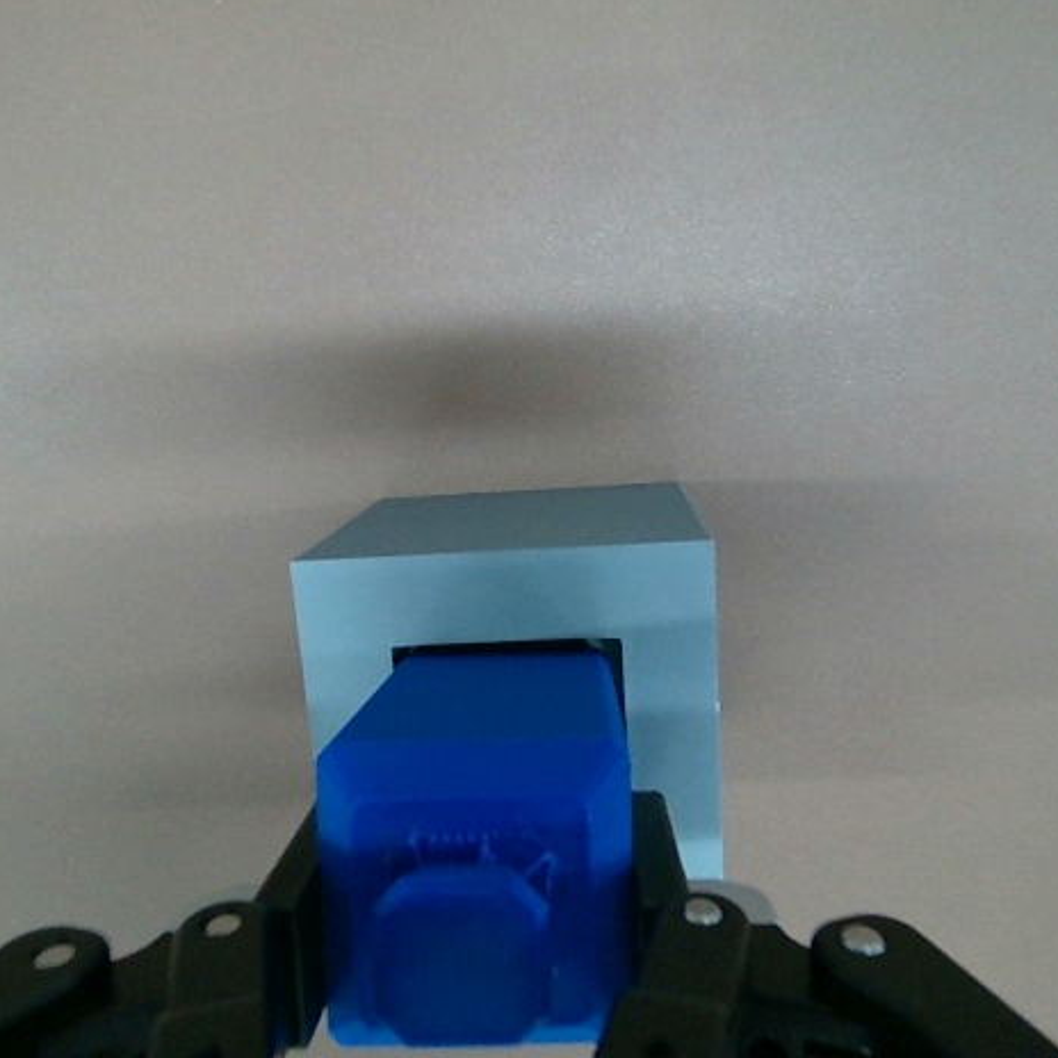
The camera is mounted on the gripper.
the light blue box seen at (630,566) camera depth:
183 millimeters
